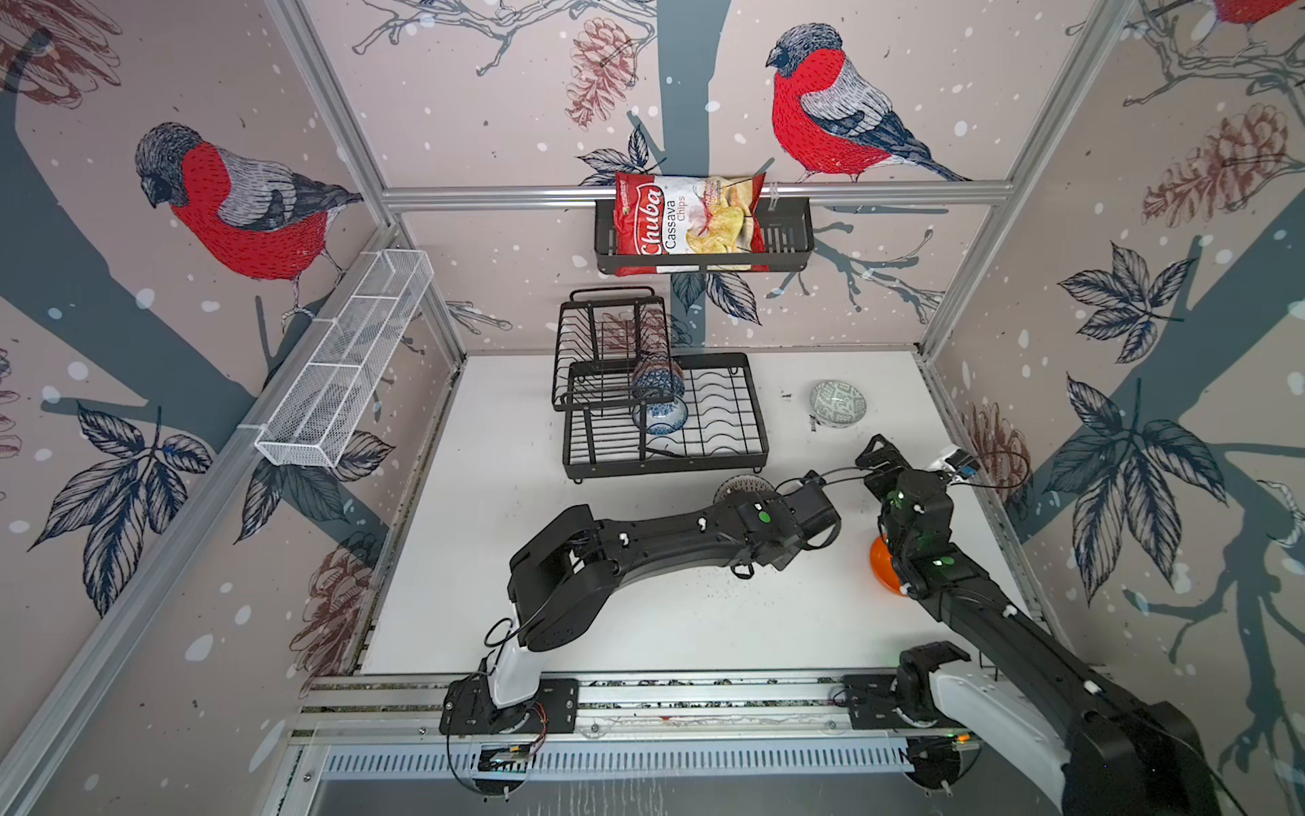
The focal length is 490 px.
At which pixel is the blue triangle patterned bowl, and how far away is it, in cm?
(658, 377), 112.5 cm
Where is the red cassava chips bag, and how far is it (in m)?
(663, 224), 0.913 m
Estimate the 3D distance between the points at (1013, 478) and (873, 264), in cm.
52.9
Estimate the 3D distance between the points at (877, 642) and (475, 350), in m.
1.09
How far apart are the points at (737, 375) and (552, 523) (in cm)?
75.4
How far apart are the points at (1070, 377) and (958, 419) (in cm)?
34.5
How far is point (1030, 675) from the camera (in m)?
0.48
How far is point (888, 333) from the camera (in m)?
1.26
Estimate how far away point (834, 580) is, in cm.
87.0
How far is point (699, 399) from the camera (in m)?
1.12
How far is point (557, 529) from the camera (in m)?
0.50
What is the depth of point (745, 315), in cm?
123.9
